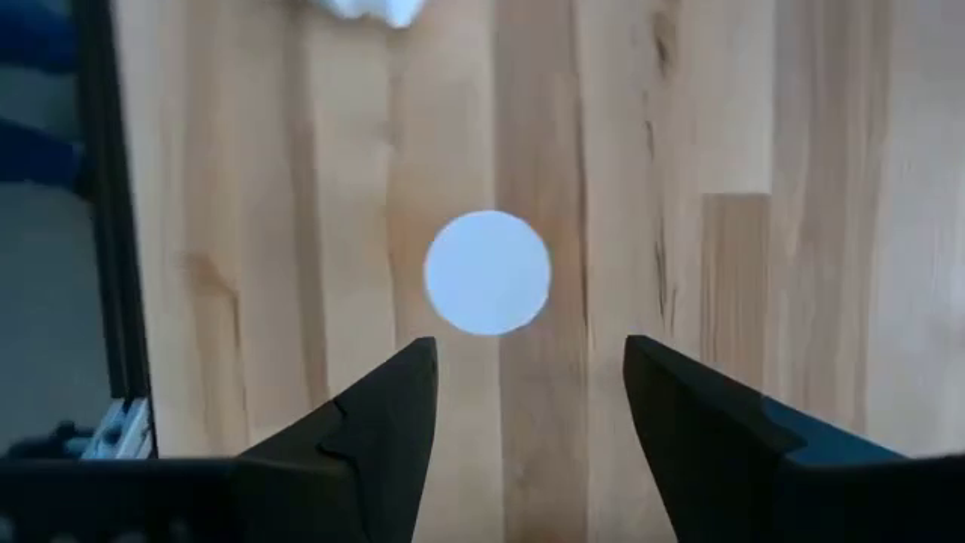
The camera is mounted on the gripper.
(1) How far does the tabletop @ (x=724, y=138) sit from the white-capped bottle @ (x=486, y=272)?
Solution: 0.14 m.
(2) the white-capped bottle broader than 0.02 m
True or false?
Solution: True.
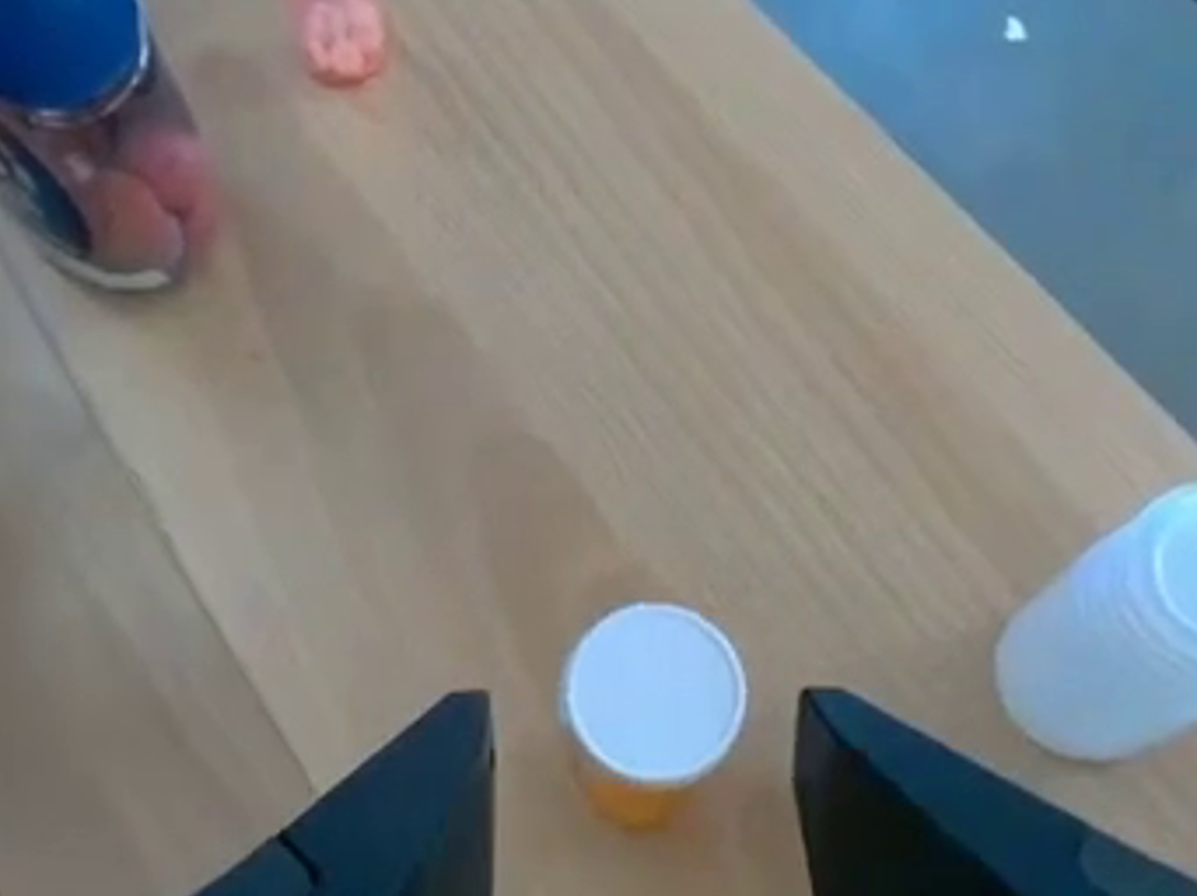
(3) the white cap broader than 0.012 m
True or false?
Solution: True.
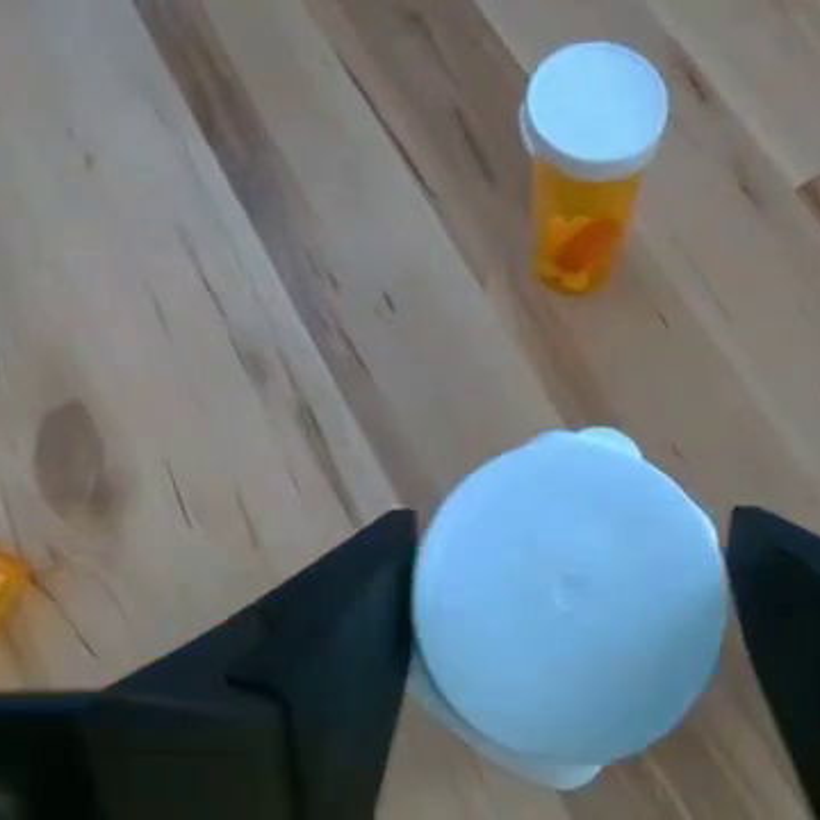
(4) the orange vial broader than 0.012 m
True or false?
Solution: True.
